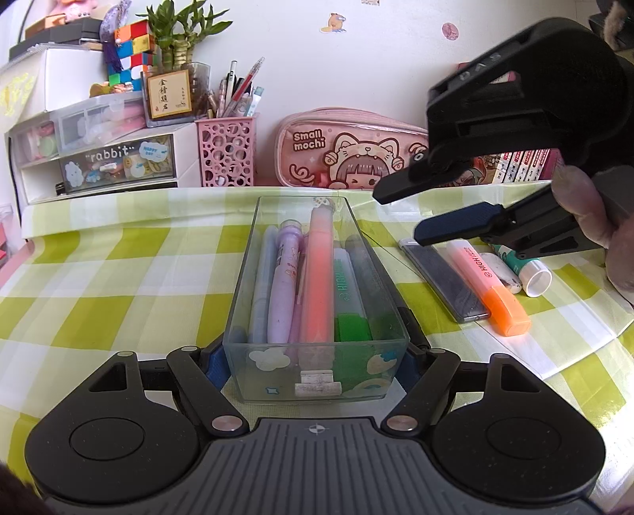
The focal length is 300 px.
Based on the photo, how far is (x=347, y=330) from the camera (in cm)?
15.2

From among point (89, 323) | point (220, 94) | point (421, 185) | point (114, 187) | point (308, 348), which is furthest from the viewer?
point (220, 94)

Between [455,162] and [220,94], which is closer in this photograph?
[455,162]

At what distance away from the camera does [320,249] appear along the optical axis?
198 mm

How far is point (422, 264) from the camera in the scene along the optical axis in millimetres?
238

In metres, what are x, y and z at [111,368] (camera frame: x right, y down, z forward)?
(-0.066, 0.032, 0.074)

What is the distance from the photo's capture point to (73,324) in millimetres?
158

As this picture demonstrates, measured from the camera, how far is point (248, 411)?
0.400ft

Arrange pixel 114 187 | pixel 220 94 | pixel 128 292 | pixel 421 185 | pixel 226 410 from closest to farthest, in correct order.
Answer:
pixel 226 410, pixel 421 185, pixel 128 292, pixel 114 187, pixel 220 94

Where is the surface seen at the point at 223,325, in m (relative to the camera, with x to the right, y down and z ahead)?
(-0.058, 0.036, 0.177)

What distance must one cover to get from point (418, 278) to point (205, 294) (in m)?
0.163

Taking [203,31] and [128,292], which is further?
[203,31]

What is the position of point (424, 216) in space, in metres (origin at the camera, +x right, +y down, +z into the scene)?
(0.128, -0.061, 0.333)

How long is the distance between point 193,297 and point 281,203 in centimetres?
13.8

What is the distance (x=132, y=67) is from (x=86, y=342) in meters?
0.338

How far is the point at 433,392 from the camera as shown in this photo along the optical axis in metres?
0.071

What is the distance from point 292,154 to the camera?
33.9 centimetres

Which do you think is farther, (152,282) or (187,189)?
(187,189)

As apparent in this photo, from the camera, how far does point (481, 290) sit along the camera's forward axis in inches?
8.08

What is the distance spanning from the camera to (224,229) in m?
0.283

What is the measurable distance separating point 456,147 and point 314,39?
0.358 m

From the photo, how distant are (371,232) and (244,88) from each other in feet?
0.777

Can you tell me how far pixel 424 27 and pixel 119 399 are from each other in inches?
21.17
